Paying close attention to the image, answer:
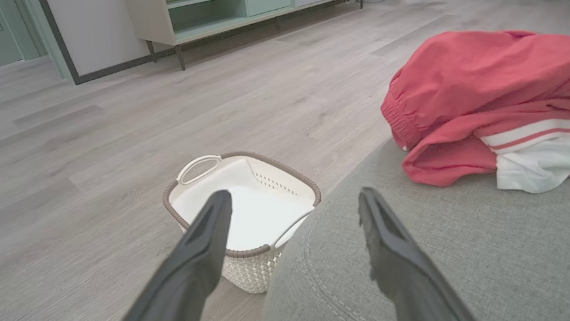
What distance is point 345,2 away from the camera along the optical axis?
124.55 inches

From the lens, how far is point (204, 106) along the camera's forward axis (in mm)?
1397

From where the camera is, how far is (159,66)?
195.3cm

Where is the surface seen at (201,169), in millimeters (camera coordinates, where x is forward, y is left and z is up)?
(747, 193, -21)

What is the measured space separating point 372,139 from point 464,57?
79.9cm

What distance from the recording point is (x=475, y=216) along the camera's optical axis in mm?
245

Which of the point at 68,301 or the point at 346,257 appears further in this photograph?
the point at 68,301

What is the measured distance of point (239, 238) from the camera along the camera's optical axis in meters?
0.635

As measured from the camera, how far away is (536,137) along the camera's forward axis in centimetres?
25.3

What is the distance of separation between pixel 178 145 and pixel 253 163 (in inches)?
19.24

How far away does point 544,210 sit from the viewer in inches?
9.27

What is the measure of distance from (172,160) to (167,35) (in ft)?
3.244

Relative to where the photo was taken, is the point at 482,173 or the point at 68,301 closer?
the point at 482,173

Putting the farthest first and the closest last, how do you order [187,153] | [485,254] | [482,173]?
1. [187,153]
2. [482,173]
3. [485,254]

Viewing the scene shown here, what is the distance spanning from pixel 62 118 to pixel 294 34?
5.107ft

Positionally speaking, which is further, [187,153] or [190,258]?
[187,153]

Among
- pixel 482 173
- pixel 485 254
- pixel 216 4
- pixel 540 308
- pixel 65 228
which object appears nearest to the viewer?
pixel 540 308

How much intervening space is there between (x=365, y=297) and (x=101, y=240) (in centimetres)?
75.0

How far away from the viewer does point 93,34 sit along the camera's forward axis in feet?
5.809

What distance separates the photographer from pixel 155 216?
2.729ft

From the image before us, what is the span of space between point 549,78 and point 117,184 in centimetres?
102.2

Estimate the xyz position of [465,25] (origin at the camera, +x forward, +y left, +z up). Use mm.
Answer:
(2191, -1252, 938)

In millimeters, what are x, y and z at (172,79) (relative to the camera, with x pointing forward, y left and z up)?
(1726, 594, 431)
